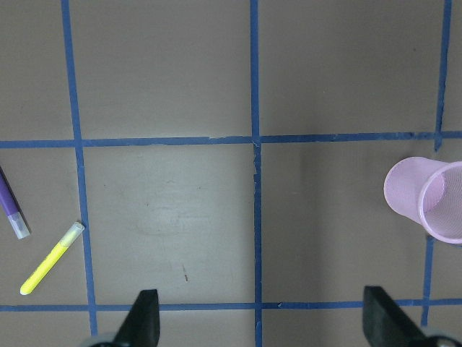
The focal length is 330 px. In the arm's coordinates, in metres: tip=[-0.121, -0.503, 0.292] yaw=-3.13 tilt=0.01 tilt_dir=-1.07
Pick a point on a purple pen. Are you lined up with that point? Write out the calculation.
Purple pen: at (7, 200)
Spot straight below the gripper: (244, 193)
Offset right in the picture: about -0.322 m
Offset up in the picture: about -0.002 m
Picture right, in the arm's axes = (cos(yaw), sin(yaw)) = (cos(-3.13), sin(-3.13)) = (-1.000, -0.012)
Picture up, in the arm's axes = (-sin(yaw), cos(yaw)) = (0.012, -1.000)
Move = offset right * picture right + offset up * picture up = -0.322 * (-1.000, -0.012) + (-0.002) * (0.012, -1.000) = (0.322, 0.006) m
New position = tip + move = (-0.121, -0.503) + (0.322, 0.006) = (0.201, -0.497) m
Distance to move = sqrt(0.322^2 + 0.006^2) = 0.322 m
Lined up (within 0.02 m)? 0.322 >= 0.02, so no
